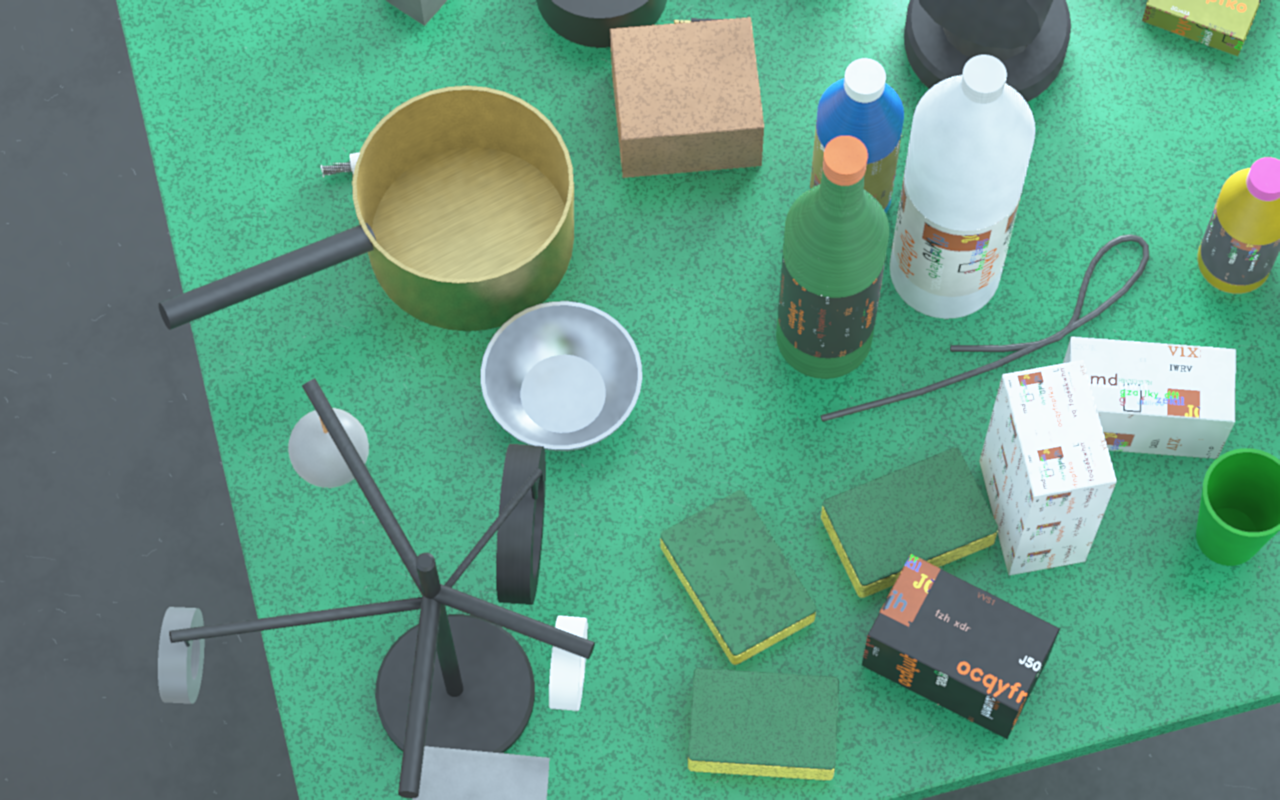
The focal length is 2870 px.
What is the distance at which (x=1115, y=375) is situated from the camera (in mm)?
2158

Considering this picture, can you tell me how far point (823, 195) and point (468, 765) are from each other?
1.543 ft

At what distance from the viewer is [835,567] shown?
218.1cm

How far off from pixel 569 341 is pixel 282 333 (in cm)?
22.7

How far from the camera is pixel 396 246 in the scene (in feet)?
7.500

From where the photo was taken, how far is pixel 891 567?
214.5cm

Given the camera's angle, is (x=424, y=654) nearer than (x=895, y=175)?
Yes

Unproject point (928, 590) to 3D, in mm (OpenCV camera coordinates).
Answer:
(211, 139, 2094)

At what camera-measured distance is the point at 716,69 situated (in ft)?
7.468

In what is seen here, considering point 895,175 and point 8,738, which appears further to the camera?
point 8,738

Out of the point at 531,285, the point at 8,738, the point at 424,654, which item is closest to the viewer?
the point at 424,654

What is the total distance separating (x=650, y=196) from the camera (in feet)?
7.565

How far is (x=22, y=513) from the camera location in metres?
3.051

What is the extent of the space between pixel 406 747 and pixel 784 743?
338 millimetres

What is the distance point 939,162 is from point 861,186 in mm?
74

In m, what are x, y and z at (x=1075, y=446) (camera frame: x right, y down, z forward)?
(0.309, 0.033, 2.036)

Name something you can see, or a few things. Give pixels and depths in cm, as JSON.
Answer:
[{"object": "bowl", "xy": [561, 376], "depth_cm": 224.0}, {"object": "sponge", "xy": [763, 724], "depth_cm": 209.7}]

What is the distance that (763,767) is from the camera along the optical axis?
209.5 cm
